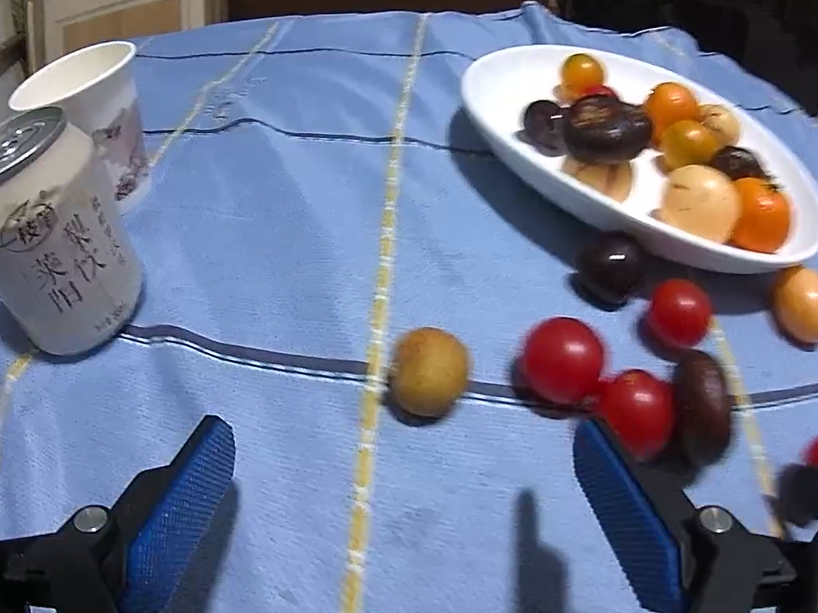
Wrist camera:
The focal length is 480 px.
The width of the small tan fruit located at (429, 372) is 2.6 centimetres.
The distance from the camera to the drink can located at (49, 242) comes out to 13.1 centimetres.
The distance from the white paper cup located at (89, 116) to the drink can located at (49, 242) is 8.5 centimetres.
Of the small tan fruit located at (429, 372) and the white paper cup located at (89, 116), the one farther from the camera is the white paper cup.
